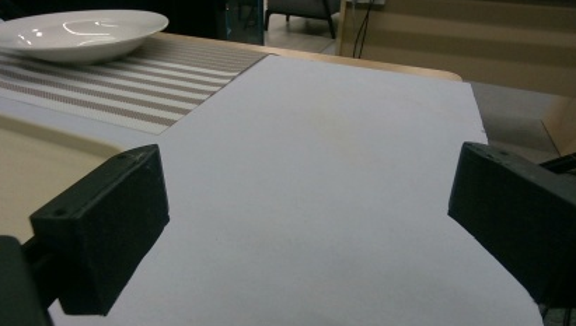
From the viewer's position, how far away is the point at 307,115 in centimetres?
28.2

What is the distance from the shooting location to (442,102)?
0.997ft

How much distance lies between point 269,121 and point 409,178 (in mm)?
128

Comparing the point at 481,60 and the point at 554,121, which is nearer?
the point at 481,60

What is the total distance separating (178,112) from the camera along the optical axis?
280 mm

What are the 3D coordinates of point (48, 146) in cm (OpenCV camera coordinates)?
(-18.0, -1.3, 22.5)

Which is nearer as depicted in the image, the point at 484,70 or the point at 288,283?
the point at 288,283

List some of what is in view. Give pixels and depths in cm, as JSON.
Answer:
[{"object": "white plate", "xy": [74, 32], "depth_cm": 44.4}]

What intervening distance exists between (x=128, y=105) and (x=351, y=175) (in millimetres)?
221

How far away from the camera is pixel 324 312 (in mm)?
134

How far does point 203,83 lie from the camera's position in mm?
338

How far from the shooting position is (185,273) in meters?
0.150

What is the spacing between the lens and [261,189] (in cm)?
20.0

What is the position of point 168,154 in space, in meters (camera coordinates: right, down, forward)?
(-0.090, -0.006, 0.229)

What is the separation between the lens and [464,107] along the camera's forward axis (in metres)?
0.297

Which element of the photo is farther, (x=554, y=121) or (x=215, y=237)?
(x=554, y=121)

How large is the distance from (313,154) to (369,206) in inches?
2.47

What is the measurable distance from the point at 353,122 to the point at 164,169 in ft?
0.532
